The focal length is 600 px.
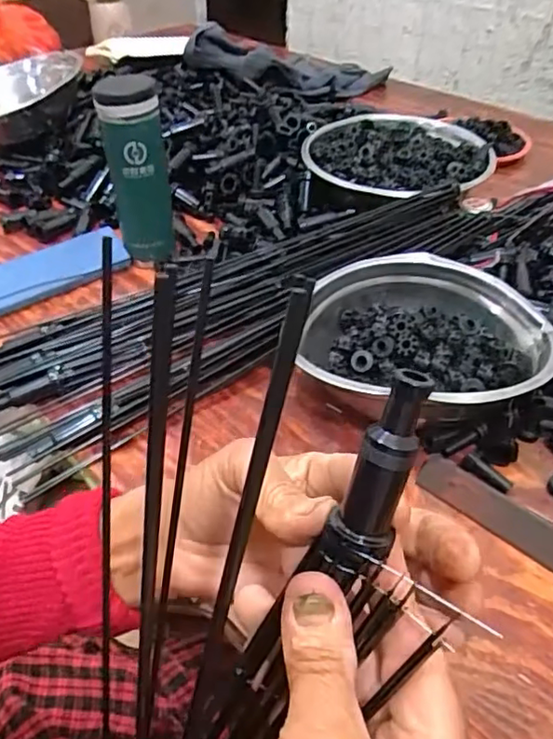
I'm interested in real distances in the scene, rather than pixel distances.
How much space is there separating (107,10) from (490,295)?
1.159 m

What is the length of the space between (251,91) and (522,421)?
66.8cm

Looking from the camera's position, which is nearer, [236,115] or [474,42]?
[236,115]

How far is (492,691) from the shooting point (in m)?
0.348

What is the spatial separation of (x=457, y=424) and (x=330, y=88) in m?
0.811

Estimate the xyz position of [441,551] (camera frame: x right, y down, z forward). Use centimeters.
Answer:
(6.3, 6.9, 23.1)

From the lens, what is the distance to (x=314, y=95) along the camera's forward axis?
106.4 cm

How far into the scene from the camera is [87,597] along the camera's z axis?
28.7 cm

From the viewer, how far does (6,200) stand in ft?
2.709

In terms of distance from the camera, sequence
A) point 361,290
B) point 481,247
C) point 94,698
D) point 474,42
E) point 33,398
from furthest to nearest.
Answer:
point 474,42, point 481,247, point 361,290, point 33,398, point 94,698

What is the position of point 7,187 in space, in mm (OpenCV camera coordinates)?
(-378, -255, 840)

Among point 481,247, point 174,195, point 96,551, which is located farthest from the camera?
point 174,195

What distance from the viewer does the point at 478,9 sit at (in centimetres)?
173.0

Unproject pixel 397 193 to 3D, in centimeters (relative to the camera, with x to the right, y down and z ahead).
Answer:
(13.3, -19.4, 68.3)

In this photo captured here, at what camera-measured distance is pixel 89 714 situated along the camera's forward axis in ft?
1.498

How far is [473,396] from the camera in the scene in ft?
1.426

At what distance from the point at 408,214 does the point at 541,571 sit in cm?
39.9

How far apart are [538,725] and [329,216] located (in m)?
0.529

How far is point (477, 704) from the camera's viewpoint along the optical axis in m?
0.344

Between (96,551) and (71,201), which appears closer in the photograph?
(96,551)

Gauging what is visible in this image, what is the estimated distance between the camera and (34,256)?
66.5cm

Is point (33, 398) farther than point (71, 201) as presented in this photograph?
No

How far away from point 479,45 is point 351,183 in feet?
4.615
